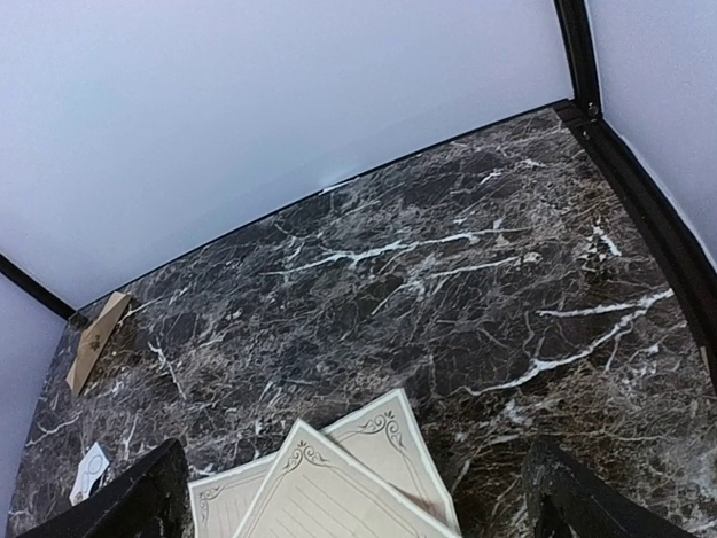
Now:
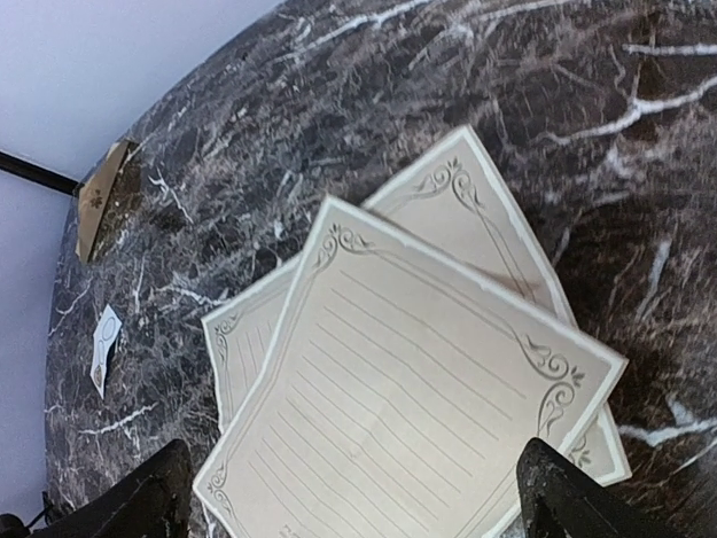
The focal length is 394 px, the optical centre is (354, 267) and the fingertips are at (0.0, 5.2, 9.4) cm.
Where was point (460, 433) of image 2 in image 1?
out of view
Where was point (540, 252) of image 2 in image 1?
[440, 482]
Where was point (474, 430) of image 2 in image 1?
out of view
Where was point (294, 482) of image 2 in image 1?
out of view
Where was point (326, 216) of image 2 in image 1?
[296, 433]
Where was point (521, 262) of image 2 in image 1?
[427, 487]
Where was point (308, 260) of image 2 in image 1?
[279, 463]
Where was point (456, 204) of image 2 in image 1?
[386, 443]
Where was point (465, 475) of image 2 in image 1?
out of view
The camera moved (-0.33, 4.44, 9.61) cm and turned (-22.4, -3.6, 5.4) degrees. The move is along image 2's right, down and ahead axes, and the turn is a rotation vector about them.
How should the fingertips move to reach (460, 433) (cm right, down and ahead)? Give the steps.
In image 1: out of view, so can't triangulate
Depth by eye ≈ 17.4 cm
Right of the camera ≈ 5.1 cm
Down from the camera ≈ 8.0 cm
Offset = (right, down, depth) - fingertips = (5.1, 8.0, 17.4) - (0.0, 5.2, 9.4) = (5.1, 2.8, 8.0) cm
Between the fingers? no
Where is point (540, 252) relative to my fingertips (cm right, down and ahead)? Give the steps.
In image 1: (440, 482)
Lens distortion: noticeable, but triangulation still works here
Without the rotation = (440, 482) rotated by (22.4, 3.6, -5.4) degrees = (466, 303)
Parallax in x = 466 - 540 = -74 px
Pixels from centre = 466 - 354 = 112 px
Depth = (focal length × move right - pixels from centre × move ahead) / parallax = (394 × (-0.33) - 112 × 9.61) / (-74) = (-130.02 - 1076.32) / (-74) = -1206.34 / (-74) = 16.3 cm
Right of the camera ≈ 8.3 cm
Down from the camera ≈ -0.6 cm
Offset = (right, down, depth) - fingertips = (8.3, -0.6, 16.3) - (0.0, 5.2, 9.4) = (8.3, -5.8, 6.9) cm
Between the fingers? no
